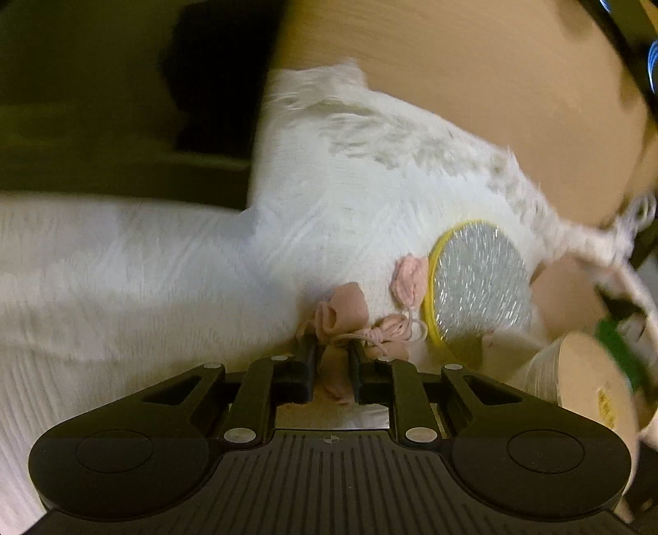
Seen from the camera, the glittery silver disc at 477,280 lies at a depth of 7.5 in.
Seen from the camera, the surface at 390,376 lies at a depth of 3.8 in.
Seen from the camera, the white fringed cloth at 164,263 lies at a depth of 5.1 in.
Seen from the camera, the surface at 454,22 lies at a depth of 7.0 in.
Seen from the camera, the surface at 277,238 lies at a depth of 6.0 in.
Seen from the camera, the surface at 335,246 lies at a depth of 6.3 in.
